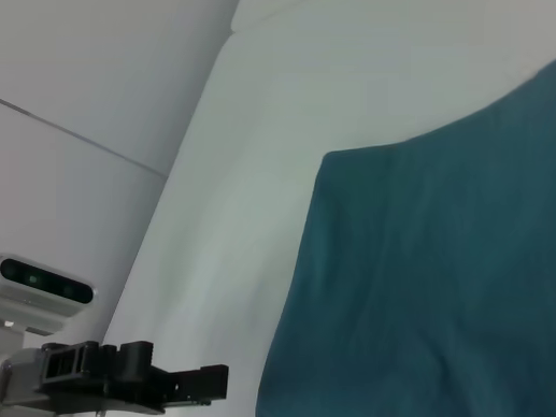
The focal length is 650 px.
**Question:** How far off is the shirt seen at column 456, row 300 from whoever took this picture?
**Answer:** 36.5 centimeters

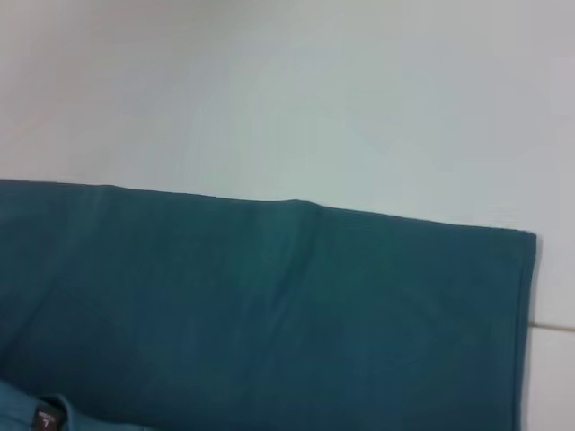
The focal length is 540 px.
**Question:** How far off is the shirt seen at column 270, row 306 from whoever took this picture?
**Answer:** 38.8 centimeters

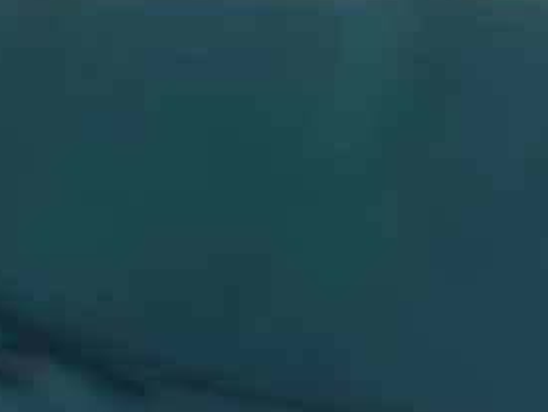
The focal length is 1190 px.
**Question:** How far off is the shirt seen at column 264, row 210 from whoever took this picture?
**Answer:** 44.8 centimeters

